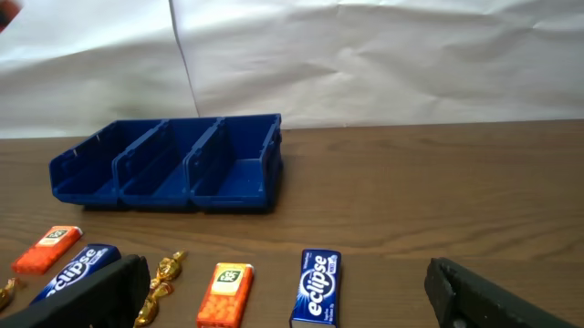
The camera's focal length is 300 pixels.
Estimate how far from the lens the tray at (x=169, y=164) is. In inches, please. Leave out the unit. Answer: 19.5
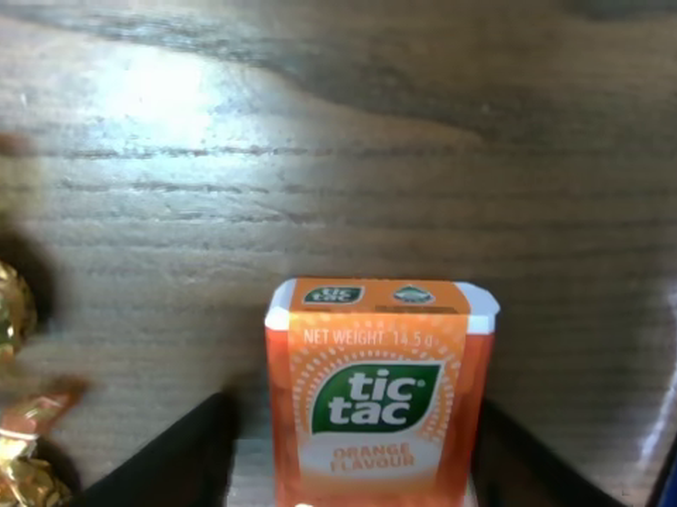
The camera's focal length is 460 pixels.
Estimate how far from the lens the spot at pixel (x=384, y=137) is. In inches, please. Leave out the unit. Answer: 3.2
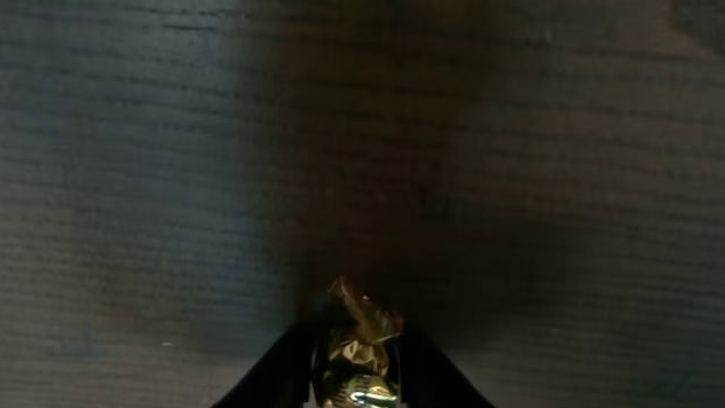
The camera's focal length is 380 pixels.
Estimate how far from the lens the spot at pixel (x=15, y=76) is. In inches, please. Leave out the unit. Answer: 2.8
